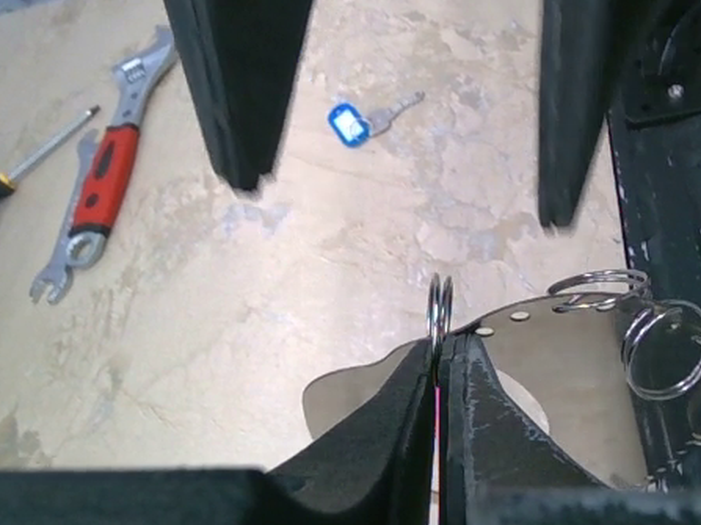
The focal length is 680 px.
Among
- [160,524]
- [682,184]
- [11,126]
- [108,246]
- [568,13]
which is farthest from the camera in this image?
[11,126]

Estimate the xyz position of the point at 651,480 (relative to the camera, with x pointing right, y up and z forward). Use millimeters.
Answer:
(143, -104, 305)

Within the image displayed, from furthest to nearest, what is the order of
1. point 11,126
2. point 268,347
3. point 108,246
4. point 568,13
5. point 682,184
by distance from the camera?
point 11,126
point 108,246
point 268,347
point 682,184
point 568,13

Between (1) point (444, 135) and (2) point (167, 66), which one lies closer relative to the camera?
(1) point (444, 135)

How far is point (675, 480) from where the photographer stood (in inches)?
12.32

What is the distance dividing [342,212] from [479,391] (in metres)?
0.384

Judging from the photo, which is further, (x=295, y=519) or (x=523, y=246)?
(x=523, y=246)

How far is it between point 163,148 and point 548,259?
358mm

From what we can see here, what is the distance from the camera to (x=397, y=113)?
1.687 feet

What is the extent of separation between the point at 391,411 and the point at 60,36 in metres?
0.783

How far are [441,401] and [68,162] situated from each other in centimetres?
61.0

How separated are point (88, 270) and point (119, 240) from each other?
0.106 ft

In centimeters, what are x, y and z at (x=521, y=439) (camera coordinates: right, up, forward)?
(2.3, -2.4, 9.1)

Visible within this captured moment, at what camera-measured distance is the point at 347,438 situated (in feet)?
0.314

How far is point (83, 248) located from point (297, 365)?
0.235m

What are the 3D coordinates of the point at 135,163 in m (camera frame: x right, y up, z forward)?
(-0.177, 0.085, 0.615)

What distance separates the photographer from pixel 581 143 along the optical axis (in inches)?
4.01

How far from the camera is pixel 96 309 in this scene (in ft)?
1.800

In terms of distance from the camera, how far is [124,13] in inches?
29.46

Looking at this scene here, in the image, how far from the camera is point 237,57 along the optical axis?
0.390ft

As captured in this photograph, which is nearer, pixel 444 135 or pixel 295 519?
pixel 295 519

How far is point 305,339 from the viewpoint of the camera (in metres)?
0.453

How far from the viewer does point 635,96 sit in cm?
41.7
